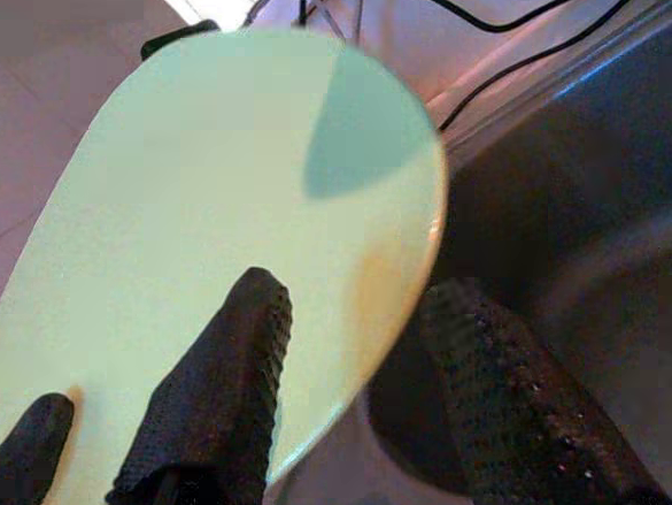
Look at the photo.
How far is the spot at pixel 218,84 from me, looking through this camera? I need it in inches. A rough figure will do. The picture puts the spot at pixel 218,84 at a depth of 9 inches.
please estimate depth for the spot at pixel 517,66
I need it in inches. A rough figure will do. The spot at pixel 517,66 appears at a camera distance of 18 inches.
Does the spot at pixel 246,477 sit beyond the 5 inches mark from the camera? Yes or no? no
I want to know how far the spot at pixel 517,66 is from the spot at pixel 246,477. I need it in inches. A rough figure will do. Straight-line distance, the spot at pixel 517,66 to the spot at pixel 246,477: 19 inches.
What margin of depth does the spot at pixel 630,4 have over the spot at pixel 545,491? I need it in inches. A rough figure will do. The spot at pixel 630,4 sits deeper in the scene than the spot at pixel 545,491, by 12 inches.
